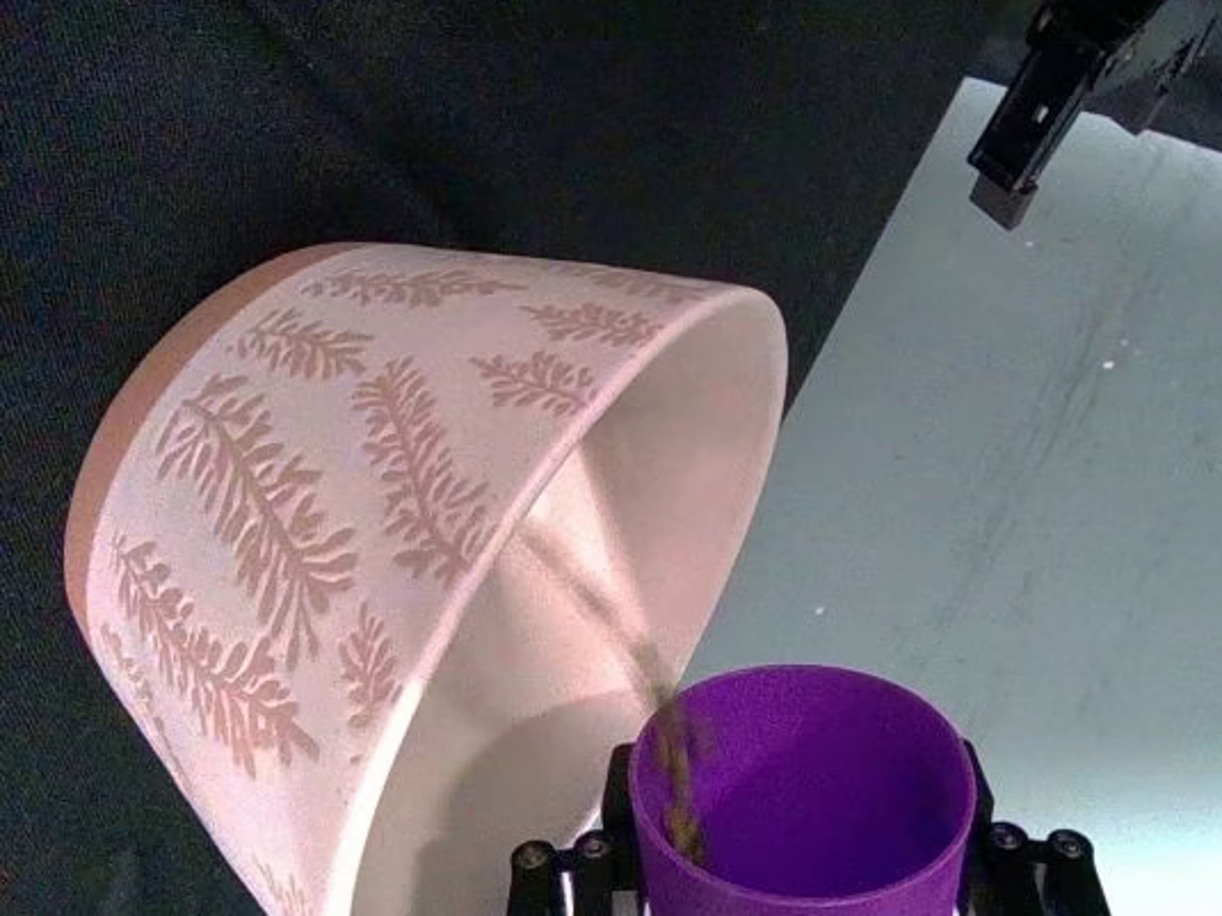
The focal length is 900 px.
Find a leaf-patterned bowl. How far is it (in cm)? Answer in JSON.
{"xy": [298, 469], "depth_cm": 11.8}
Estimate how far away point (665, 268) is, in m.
0.307
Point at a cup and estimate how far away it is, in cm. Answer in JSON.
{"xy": [800, 809], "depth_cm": 16.5}
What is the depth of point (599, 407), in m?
0.113
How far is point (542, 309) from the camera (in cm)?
13.0
